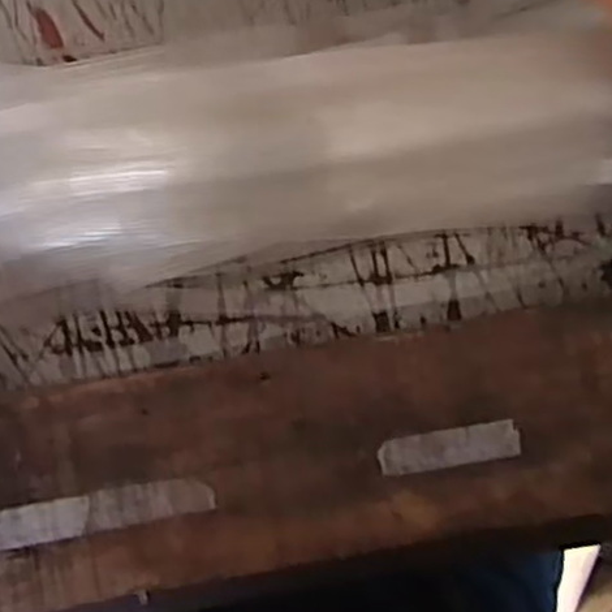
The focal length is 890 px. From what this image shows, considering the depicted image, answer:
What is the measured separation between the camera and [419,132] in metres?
0.32

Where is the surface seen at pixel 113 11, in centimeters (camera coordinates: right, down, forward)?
(-7.2, -11.0, 33.1)

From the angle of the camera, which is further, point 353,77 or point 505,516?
point 353,77

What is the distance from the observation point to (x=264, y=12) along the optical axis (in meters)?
0.33

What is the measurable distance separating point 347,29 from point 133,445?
0.17 m

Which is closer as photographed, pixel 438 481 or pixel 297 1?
pixel 438 481

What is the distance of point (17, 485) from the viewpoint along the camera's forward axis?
0.27 m

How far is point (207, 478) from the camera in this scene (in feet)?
0.90

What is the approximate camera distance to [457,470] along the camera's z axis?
0.28 metres

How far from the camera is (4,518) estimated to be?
0.27 m

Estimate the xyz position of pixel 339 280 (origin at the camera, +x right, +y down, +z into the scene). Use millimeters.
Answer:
(12, -9, 330)

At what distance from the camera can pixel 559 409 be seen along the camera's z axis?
11.13 inches

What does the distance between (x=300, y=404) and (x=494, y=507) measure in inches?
2.71

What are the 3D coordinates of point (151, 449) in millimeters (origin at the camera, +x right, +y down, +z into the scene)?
(-47, 44, 273)

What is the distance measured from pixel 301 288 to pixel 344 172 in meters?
0.05

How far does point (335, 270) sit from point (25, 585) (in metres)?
0.15

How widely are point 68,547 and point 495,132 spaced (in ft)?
0.65

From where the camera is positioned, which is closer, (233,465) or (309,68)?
(233,465)

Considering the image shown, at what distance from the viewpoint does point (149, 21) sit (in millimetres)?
332

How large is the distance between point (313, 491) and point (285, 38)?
6.59 inches

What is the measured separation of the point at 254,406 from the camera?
0.27 metres
